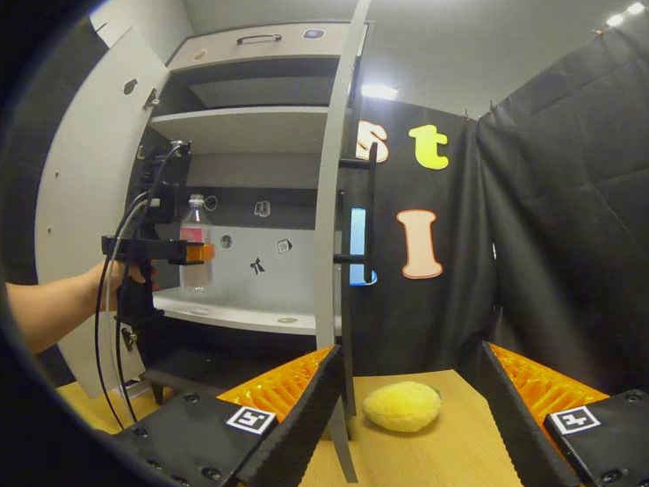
**Tell me the distance between the camera and the point at (473, 252).
a) 1002 millimeters b) 686 millimeters**
a) 1002 millimeters

**Find the distance between the point at (450, 149) and the camera.
a) 2351 millimeters b) 1115 millimeters**
b) 1115 millimeters

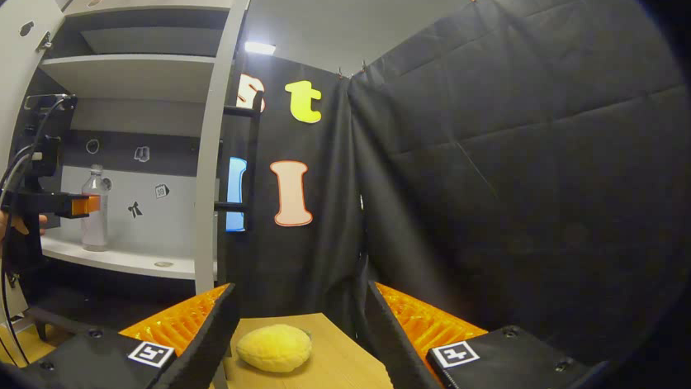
**Tell me the distance between the camera and the point at (370, 219).
a) 330 millimeters b) 495 millimeters c) 741 millimeters d) 1112 millimeters**
d) 1112 millimeters

**Find the distance between the point at (341, 275) and the camera.
a) 1113 millimeters b) 512 millimeters**
a) 1113 millimeters

